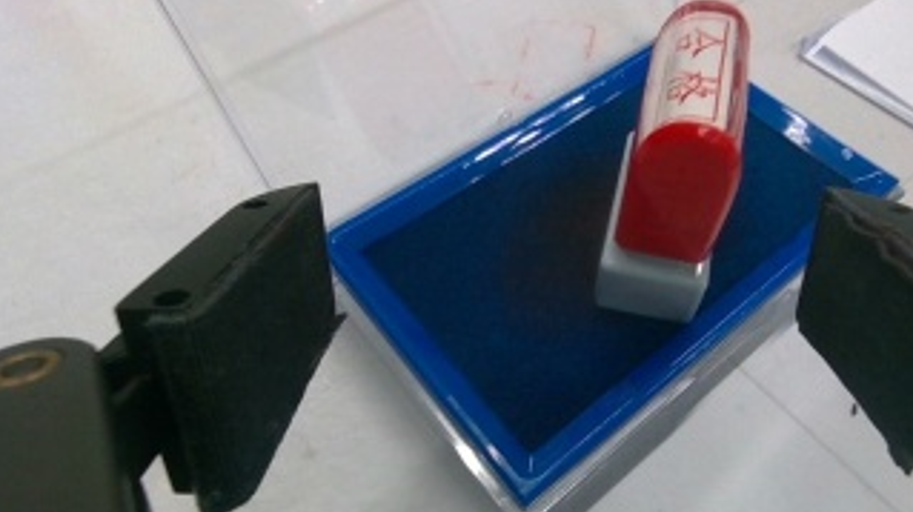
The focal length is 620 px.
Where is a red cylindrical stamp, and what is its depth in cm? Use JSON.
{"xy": [685, 167], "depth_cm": 10.8}
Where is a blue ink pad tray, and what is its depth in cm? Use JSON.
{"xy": [559, 381], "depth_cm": 13.8}
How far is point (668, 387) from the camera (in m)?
0.14
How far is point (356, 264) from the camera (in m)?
0.15
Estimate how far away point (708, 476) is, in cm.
14.1
